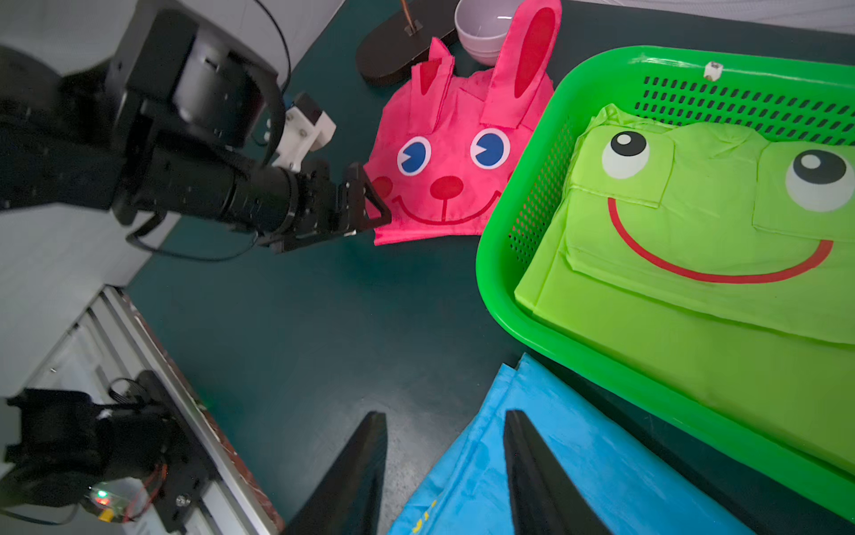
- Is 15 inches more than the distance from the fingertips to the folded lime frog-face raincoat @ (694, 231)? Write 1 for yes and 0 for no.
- 1
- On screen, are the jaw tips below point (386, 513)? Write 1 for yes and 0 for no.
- 0
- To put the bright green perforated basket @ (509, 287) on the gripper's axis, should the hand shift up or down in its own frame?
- down
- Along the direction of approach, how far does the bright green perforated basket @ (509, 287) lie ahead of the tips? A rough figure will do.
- 6 inches
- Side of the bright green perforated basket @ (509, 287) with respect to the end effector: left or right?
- right
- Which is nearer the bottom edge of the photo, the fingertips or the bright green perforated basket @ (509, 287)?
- the fingertips
